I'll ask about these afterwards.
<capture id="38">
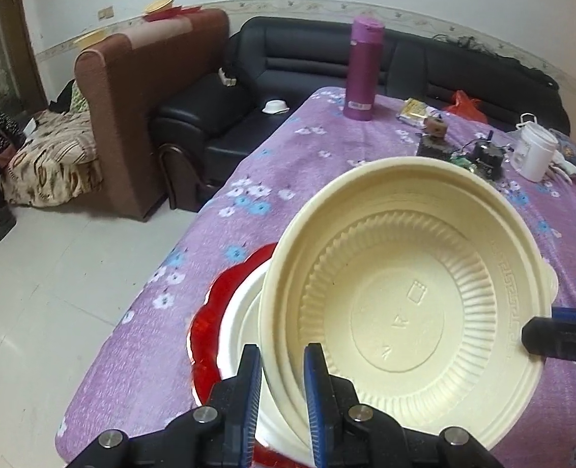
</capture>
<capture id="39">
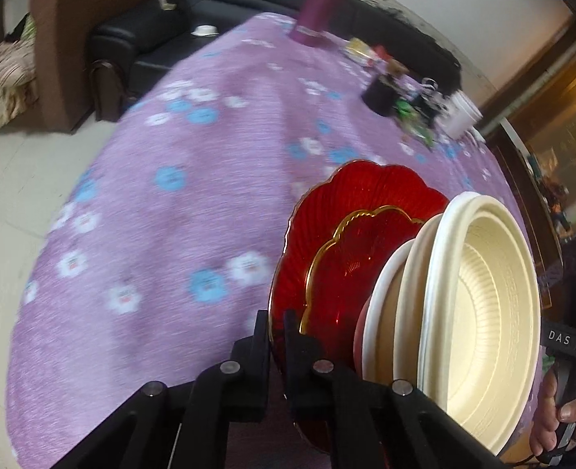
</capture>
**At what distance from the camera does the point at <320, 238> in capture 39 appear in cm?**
about 14.2 cm

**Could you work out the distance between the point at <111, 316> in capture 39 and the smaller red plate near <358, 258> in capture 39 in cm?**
about 15.4 cm

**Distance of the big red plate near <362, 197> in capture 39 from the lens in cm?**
about 15.7 cm

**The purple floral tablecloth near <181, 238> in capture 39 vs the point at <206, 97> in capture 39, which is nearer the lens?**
the purple floral tablecloth near <181, 238> in capture 39

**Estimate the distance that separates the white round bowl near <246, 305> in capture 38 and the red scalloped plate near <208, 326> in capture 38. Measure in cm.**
about 5.9 cm

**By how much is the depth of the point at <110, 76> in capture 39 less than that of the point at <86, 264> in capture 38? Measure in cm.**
53.8 cm

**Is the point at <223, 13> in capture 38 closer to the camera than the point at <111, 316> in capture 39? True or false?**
false

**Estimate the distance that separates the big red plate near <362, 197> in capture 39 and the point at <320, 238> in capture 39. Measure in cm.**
about 4.3 cm

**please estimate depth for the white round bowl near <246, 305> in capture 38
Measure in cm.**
about 18.5 cm

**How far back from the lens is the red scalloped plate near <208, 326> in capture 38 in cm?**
about 22.5 cm

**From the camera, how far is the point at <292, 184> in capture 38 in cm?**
about 41.1 cm

